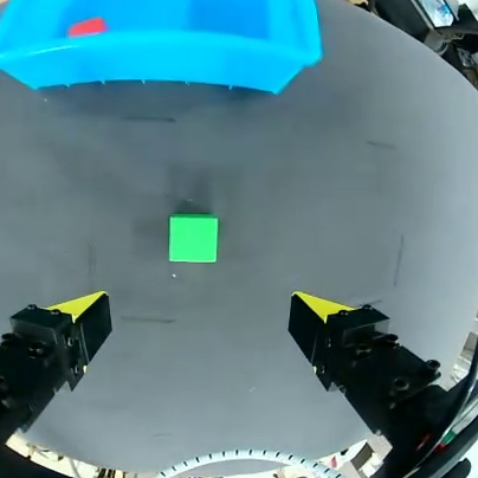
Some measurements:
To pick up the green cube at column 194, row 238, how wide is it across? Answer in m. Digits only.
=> 0.03
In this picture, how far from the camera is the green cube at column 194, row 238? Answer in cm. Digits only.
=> 16
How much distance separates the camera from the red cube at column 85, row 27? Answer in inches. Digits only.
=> 5
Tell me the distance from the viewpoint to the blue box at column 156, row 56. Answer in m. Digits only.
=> 0.13
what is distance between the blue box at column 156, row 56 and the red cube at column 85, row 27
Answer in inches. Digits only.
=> 3
